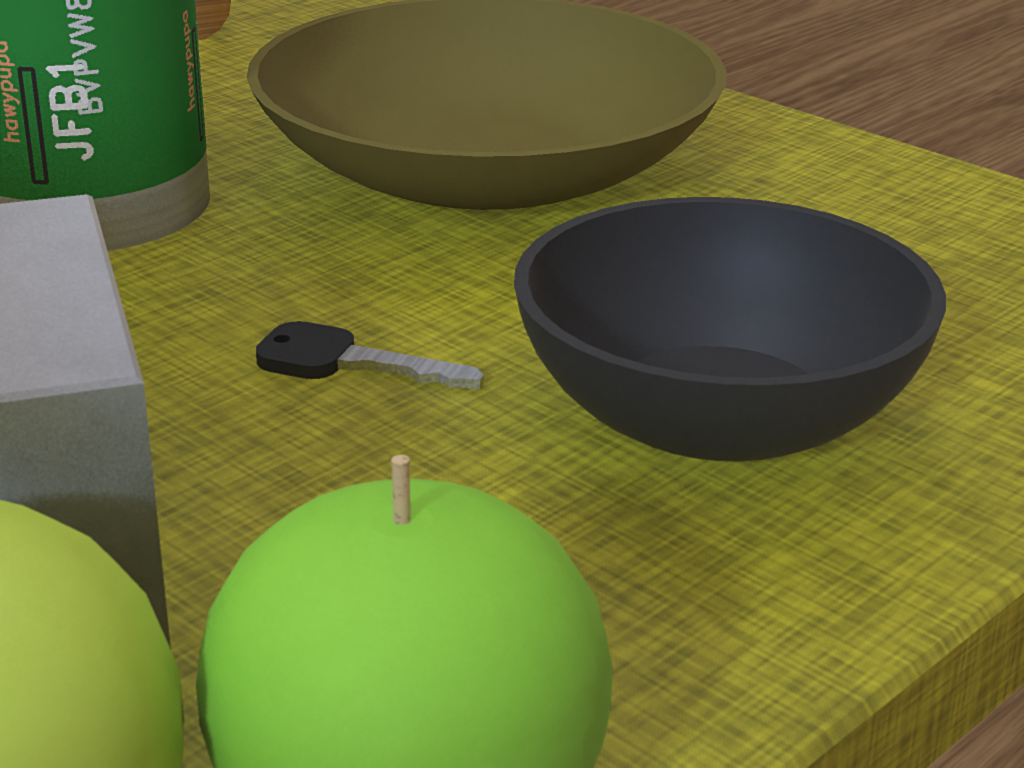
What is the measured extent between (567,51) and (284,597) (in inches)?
13.44

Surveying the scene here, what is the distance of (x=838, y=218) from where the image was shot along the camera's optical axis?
418mm

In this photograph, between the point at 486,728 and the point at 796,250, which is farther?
the point at 796,250

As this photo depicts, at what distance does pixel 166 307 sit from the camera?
0.447 m

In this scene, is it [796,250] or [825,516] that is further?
[796,250]

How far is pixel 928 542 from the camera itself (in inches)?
14.15

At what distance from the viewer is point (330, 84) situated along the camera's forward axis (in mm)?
543

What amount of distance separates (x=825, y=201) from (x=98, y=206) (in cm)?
19.8

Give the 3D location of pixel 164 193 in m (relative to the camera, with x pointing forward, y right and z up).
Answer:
(0.478, -0.091, 0.050)

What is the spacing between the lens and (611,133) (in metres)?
0.537

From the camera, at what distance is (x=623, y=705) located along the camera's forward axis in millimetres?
314

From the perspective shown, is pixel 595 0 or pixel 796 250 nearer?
pixel 796 250

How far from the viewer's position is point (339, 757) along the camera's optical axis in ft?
0.803

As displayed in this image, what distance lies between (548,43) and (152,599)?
304mm

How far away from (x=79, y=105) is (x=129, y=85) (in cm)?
1.3

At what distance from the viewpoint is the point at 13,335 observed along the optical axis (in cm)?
30.0

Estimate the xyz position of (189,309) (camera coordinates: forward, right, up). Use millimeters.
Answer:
(446, -79, 18)
